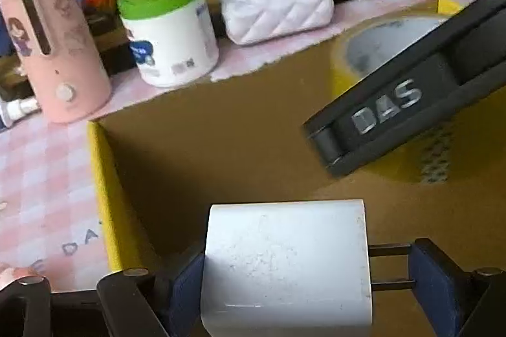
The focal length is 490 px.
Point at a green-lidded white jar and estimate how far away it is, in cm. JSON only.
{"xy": [170, 29], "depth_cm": 47.3}
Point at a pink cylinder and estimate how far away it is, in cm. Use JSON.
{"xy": [55, 48], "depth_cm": 44.0}
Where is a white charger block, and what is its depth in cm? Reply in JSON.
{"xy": [286, 271], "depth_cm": 13.1}
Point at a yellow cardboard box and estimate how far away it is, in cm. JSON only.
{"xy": [105, 184], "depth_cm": 21.4}
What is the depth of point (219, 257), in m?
0.134
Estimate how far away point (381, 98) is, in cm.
12.6
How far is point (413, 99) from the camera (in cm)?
12.0
